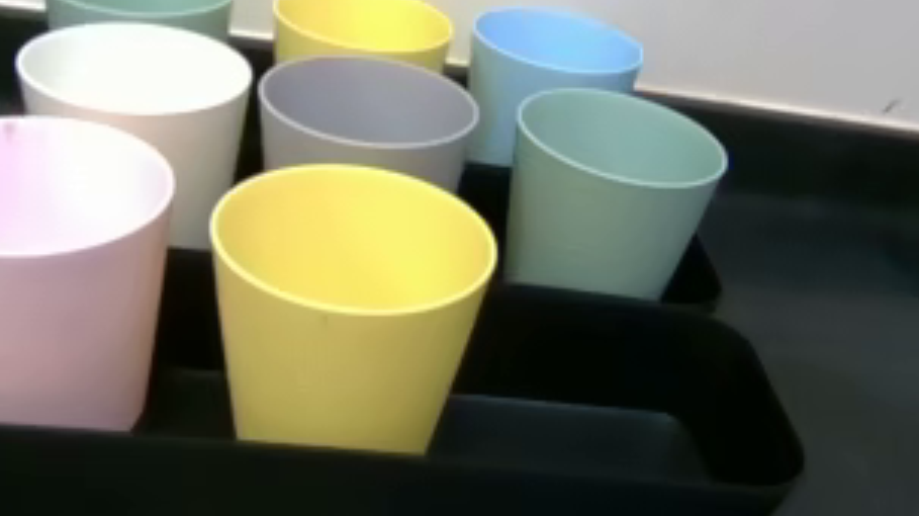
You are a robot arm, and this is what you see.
- If the pink cup located at 19,201 tows the yellow cup located at 356,247 behind it, which way is the pair heading in the image, left or right?
a) right
b) left
- b)
- After applying np.flipud to the image, which would appear lower, the grey cup located at 368,110 or the yellow cup located at 356,247?
a) the yellow cup
b) the grey cup
- b)
- Suppose a hand passes sideways just in front of the lens, blocking the pink cup located at 19,201 later than the yellow cup located at 356,247. From which side, right or left, did it enter?
a) right
b) left
- a)
